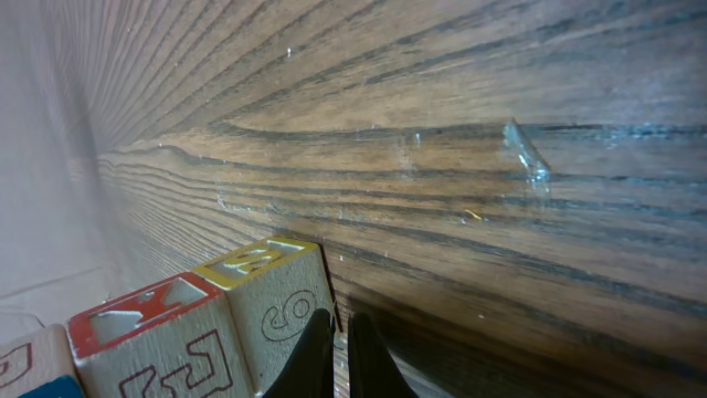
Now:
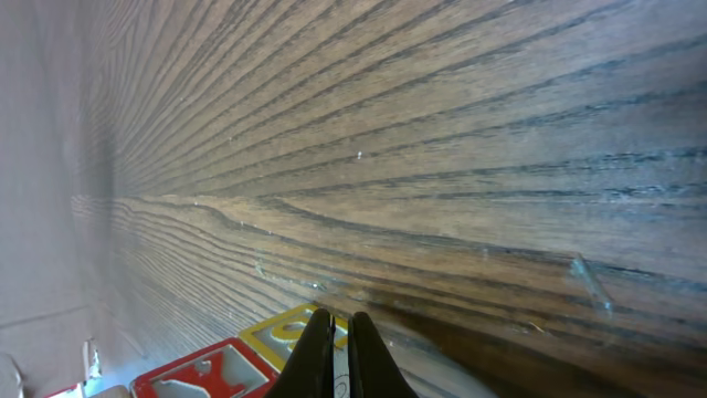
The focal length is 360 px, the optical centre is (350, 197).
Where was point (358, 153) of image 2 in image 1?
[287, 50]
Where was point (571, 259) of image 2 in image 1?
[504, 126]
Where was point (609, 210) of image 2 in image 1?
[542, 55]
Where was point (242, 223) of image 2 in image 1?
[201, 157]
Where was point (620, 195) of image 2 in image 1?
[554, 32]
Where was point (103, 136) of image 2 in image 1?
[75, 91]
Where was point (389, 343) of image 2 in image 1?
[339, 257]
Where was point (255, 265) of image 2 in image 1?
[218, 199]
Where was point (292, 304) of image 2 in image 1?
[253, 233]
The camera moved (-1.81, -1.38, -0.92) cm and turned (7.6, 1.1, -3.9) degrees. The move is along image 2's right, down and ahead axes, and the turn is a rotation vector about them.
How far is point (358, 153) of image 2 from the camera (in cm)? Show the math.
In image 1: (287, 50)
Lens distortion: small
With the camera's turn undone = (287, 50) rotated by (-7.6, -1.1, 3.9) degrees = (291, 99)
Parallax in x = 291 − 358 = -67 px
Pixels from centre = 291 − 350 = -59 px
Depth = (focal length × move right − pixels from centre × move ahead) / parallax = (360 × (-1.81) − (-59) × (-0.92)) / (-67) = (-651.6 − 54.28) / (-67) = -705.88 / (-67) = 10.5 cm
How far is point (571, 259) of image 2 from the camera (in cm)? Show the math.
In image 1: (504, 126)
Lens distortion: small
With the camera's turn undone = (504, 126) rotated by (-7.6, -1.1, 3.9) degrees = (496, 185)
Parallax in x = 496 − 571 = -75 px
Pixels from centre = 496 − 350 = 146 px
Depth = (focal length × move right − pixels from centre × move ahead) / parallax = (360 × (-1.81) − 146 × (-0.92)) / (-75) = (-651.6 − (-134.32)) / (-75) = -517.28 / (-75) = 6.9 cm
